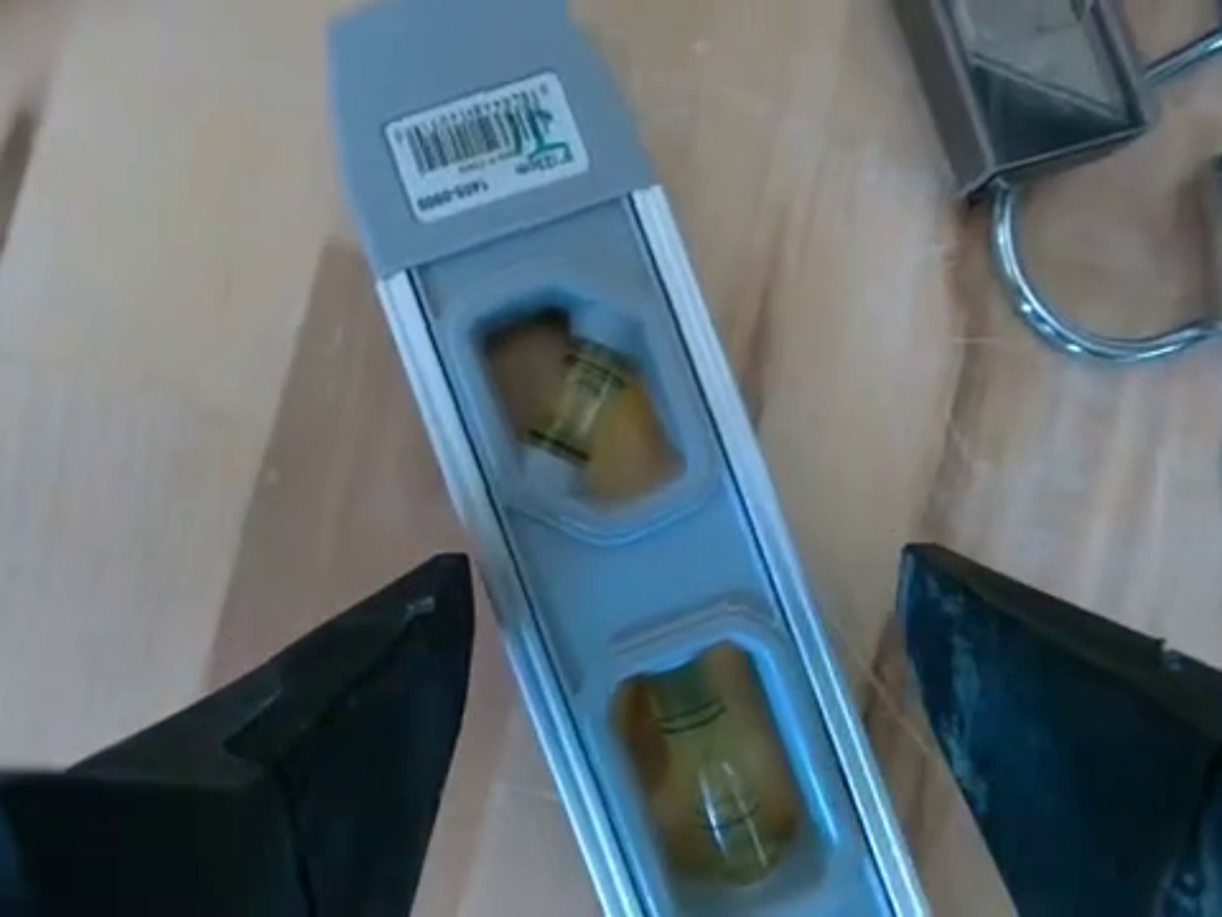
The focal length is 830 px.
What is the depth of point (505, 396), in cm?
10.1
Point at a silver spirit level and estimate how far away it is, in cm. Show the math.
Pixel: (734, 824)
Endpoints: (468, 525), (747, 421)
Size in the image = sqrt((747 - 468)^2 + (525 - 421)^2) = 298 px
True size ≈ 3.5 cm
Distance from the camera = focal length * true size / size in the image = 830 * 3.5 / 298 = 9.7 cm
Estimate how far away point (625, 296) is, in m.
0.097
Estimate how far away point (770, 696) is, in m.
0.099
